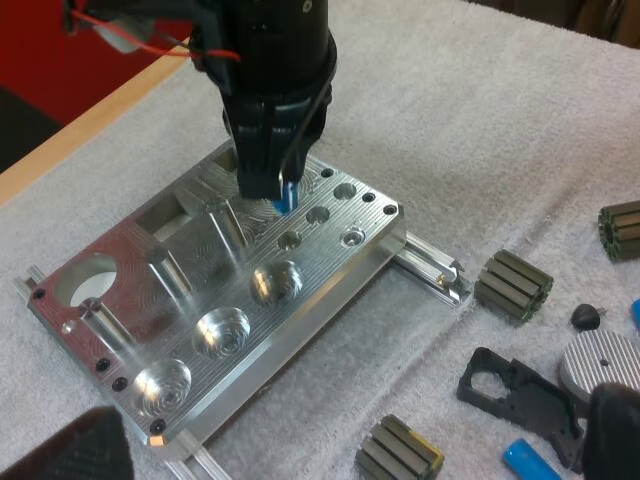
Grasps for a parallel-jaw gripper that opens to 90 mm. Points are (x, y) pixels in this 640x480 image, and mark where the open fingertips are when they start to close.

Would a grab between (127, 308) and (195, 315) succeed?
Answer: No

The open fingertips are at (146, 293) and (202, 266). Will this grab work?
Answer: Yes

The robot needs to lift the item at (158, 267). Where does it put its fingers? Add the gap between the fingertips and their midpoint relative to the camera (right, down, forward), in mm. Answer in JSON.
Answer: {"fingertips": [[149, 295], [197, 263]], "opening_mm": 39, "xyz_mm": [-111, 20, 427]}

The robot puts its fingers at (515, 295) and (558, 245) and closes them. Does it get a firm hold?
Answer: No

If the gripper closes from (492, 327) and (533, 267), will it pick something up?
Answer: Yes

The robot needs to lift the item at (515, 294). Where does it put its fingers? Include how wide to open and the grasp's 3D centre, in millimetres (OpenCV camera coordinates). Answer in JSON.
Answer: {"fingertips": [[457, 281], [571, 298]], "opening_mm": 79, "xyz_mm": [130, 28, 440]}

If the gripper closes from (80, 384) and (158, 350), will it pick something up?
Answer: No

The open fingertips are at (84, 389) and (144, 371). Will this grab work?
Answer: No

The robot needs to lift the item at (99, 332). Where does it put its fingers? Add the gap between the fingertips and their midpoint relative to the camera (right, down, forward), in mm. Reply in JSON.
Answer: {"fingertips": [[84, 336], [138, 327]], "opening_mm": 38, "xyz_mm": [-148, 54, 410]}

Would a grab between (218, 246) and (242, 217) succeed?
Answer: Yes

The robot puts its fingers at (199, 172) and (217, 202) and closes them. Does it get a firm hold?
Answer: No

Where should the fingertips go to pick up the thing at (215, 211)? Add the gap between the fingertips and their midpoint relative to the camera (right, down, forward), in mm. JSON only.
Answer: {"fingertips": [[205, 243], [253, 219]], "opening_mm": 39, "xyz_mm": [-75, -15, 445]}

